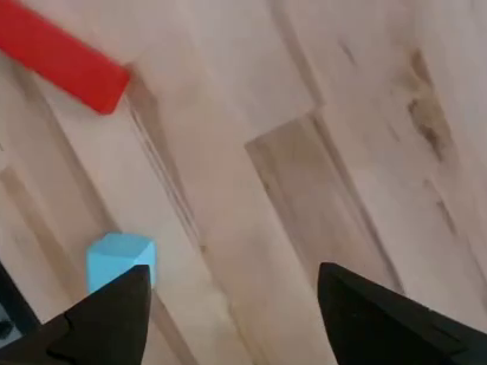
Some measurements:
Are you pointing at the teal cube at <119, 252> closely enough that the miss is under 43mm?
A. Yes
B. No
B

is the gripper right of the red block at <70, 64>
A. Yes
B. No
A

gripper pushed 50mm where it points... still short of the red block at <70, 64>?
A. Yes
B. No
A

Measure how far the red block at <70, 64> sits above or below the gripper's centerline in the wrist view.
A. up by 59mm
B. down by 59mm
A

How far does the hand have to reach forward to get level with the teal cube at <119, 252>?
A. 40mm
B. 60mm
C. 134mm
D. 90mm
D

